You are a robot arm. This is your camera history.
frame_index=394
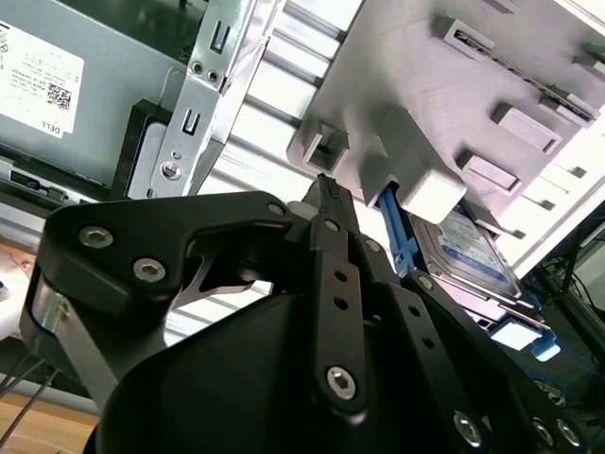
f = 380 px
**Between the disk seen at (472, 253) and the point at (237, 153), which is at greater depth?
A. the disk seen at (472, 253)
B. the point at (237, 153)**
B. the point at (237, 153)

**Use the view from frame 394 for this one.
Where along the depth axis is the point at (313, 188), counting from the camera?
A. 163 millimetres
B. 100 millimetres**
A. 163 millimetres

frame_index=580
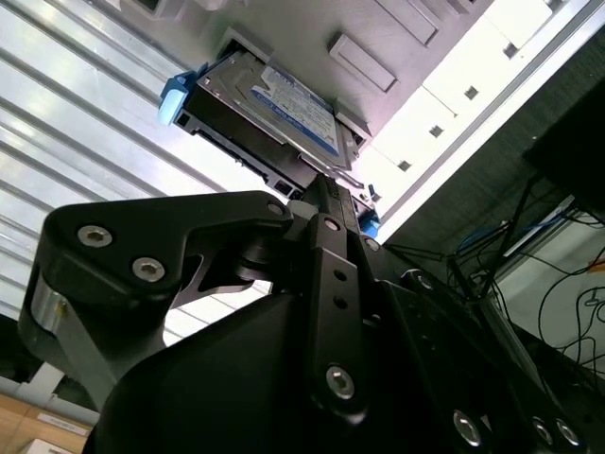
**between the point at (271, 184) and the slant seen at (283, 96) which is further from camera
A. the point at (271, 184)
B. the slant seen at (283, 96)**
B. the slant seen at (283, 96)

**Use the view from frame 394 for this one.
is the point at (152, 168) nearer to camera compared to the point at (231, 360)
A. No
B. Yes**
A. No

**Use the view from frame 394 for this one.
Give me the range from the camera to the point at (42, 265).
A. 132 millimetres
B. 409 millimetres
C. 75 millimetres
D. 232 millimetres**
C. 75 millimetres

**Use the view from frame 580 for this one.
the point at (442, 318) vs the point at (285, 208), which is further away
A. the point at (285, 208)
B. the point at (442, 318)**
A. the point at (285, 208)

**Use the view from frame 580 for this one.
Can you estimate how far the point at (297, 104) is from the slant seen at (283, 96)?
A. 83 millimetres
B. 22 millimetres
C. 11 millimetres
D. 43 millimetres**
C. 11 millimetres

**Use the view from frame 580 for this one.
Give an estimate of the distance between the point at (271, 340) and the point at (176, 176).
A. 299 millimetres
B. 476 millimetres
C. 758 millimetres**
A. 299 millimetres

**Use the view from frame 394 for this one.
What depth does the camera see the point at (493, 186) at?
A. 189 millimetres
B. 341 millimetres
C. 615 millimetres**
B. 341 millimetres

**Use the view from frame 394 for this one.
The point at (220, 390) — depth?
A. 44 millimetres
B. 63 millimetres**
B. 63 millimetres

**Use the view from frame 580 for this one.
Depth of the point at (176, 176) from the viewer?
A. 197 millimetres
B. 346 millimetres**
B. 346 millimetres

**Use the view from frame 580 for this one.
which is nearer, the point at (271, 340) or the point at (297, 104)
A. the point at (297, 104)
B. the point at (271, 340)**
B. the point at (271, 340)

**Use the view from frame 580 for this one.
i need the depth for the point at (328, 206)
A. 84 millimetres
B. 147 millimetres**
B. 147 millimetres

